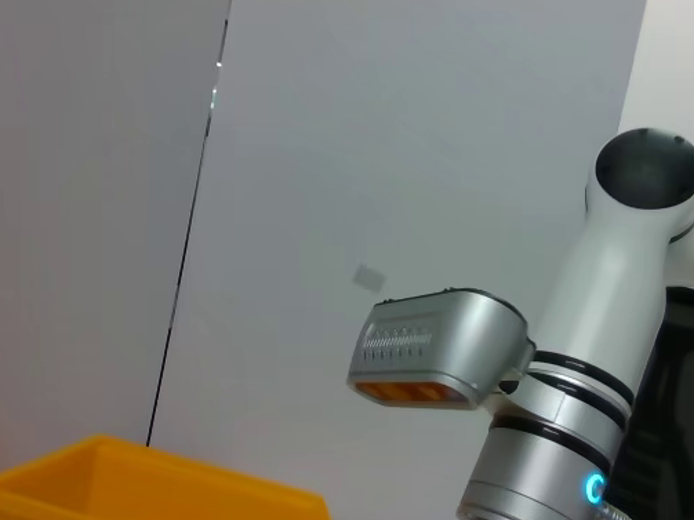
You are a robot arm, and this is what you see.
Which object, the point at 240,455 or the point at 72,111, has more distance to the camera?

the point at 240,455

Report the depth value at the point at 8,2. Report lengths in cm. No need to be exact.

57 centimetres

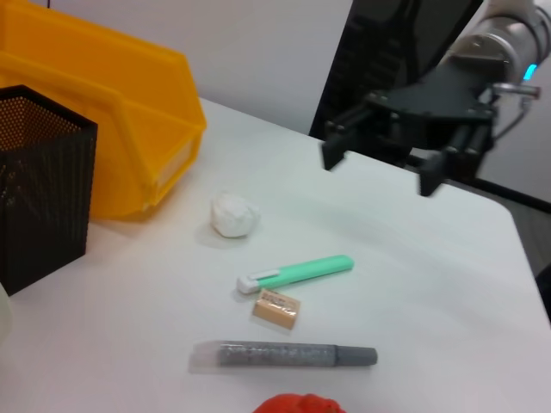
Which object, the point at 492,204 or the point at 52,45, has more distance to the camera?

the point at 492,204

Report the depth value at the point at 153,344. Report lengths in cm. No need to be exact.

34 centimetres

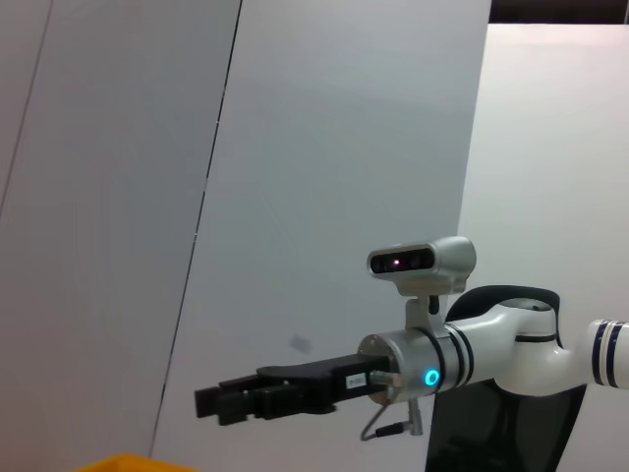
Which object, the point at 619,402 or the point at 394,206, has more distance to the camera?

the point at 619,402

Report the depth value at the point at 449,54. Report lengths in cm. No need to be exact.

93 centimetres

